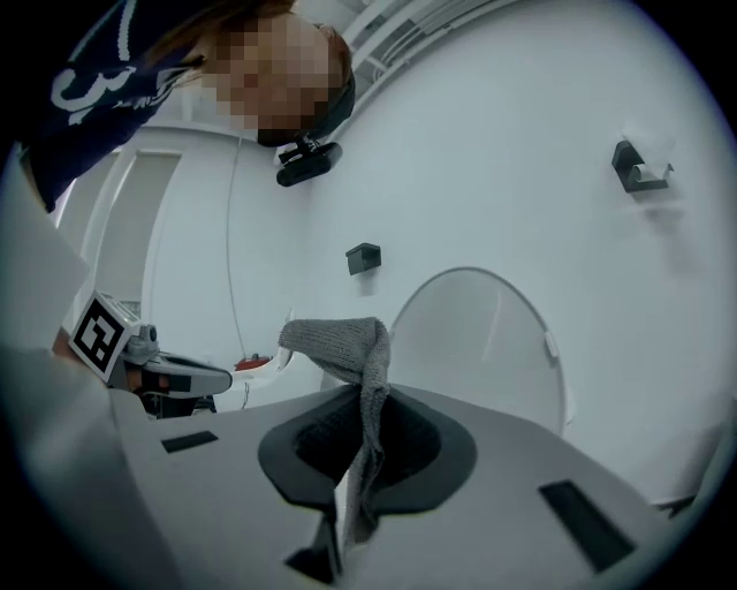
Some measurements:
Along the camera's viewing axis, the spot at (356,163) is 1.2 m out.
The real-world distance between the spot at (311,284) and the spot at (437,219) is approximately 1.4 m.
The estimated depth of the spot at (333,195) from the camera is 1.5 m.
